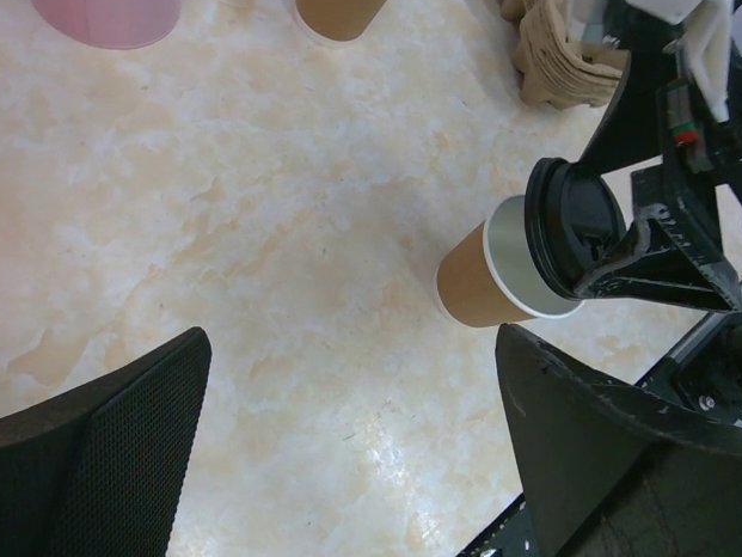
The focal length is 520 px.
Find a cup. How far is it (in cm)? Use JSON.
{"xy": [117, 16], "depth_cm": 35.1}
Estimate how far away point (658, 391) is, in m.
0.468
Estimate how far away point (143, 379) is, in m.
0.102
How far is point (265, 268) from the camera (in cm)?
36.8
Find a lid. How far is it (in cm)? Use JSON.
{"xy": [574, 222], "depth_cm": 30.3}
